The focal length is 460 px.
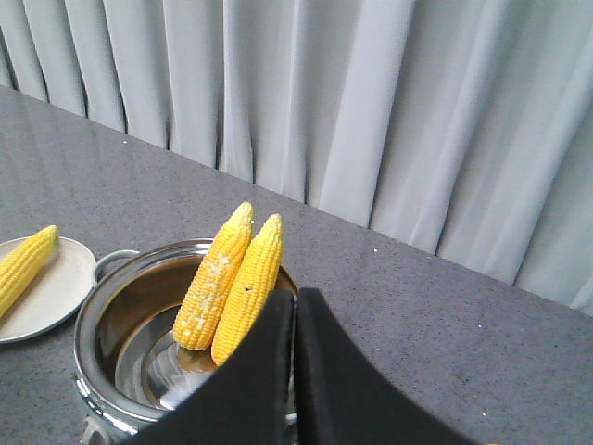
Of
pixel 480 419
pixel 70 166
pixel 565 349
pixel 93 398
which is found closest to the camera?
pixel 93 398

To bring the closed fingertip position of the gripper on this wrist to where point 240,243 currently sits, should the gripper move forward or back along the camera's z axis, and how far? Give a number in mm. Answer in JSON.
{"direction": "forward", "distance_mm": 413}

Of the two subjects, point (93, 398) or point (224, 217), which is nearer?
point (93, 398)

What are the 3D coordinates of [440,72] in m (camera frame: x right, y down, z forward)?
(0.204, -0.188, 0.637)

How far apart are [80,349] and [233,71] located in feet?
1.655

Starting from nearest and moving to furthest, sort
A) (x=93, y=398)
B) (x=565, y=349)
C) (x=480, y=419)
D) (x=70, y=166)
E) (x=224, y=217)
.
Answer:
(x=93, y=398) → (x=480, y=419) → (x=565, y=349) → (x=224, y=217) → (x=70, y=166)

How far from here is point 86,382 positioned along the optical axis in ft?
1.387

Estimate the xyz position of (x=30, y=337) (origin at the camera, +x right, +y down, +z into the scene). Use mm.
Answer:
(-347, 172, 602)

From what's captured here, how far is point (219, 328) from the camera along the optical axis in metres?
0.520

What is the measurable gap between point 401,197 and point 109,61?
25.27 inches

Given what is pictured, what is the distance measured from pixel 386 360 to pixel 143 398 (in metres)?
0.311

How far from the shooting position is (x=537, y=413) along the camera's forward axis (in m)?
0.563

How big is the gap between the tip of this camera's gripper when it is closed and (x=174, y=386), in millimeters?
470

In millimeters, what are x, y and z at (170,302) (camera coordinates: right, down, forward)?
(-159, 123, 585)

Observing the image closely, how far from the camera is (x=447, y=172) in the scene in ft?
2.255

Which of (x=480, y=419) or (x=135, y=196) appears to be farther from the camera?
(x=135, y=196)

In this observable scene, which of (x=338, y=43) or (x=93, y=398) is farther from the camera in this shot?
(x=338, y=43)

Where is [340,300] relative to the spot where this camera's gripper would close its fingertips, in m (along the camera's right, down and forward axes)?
(0.070, 0.112, 0.567)

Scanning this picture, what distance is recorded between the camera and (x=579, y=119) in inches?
22.31

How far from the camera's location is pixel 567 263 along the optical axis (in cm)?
68.9

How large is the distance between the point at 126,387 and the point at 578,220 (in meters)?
0.630

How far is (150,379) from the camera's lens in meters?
0.531

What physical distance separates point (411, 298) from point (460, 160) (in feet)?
0.727

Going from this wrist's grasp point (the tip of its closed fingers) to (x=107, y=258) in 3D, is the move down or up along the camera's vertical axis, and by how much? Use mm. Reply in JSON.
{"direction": "down", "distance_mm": 32}

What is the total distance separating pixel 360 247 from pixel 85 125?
0.705 m

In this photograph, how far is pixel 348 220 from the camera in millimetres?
841

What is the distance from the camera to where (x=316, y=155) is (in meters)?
0.818
